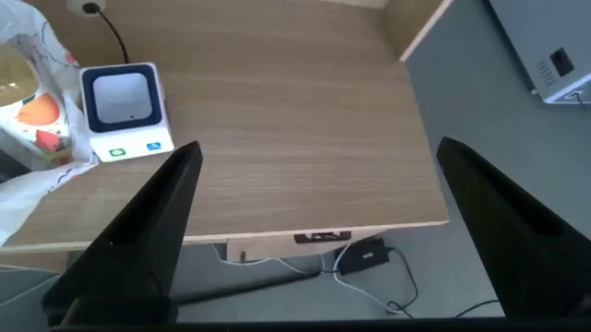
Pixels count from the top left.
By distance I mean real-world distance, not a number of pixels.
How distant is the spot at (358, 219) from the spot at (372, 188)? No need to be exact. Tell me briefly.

Best guess: 6 centimetres.

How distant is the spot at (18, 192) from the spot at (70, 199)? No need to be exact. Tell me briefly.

Best guess: 7 centimetres.

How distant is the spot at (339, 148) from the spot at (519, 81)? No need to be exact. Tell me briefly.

Best guess: 195 centimetres.

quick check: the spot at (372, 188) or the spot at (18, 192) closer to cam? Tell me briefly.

Should be the spot at (18, 192).

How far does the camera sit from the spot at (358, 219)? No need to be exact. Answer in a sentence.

It's roughly 46 centimetres from the lens.

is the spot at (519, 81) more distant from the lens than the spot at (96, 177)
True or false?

true

